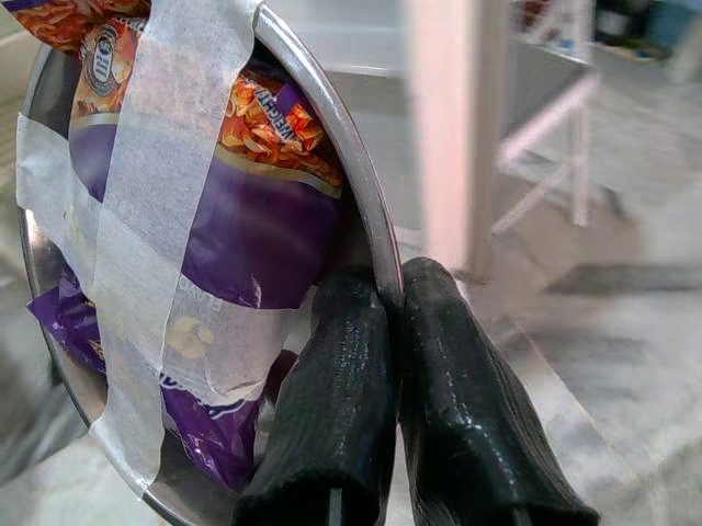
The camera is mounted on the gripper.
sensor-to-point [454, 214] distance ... 53.1cm
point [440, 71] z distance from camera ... 38.0cm
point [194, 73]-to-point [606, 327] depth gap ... 77.0cm
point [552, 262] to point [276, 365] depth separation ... 84.5cm
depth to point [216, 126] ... 8.9cm
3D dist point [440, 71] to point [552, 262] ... 70.6cm
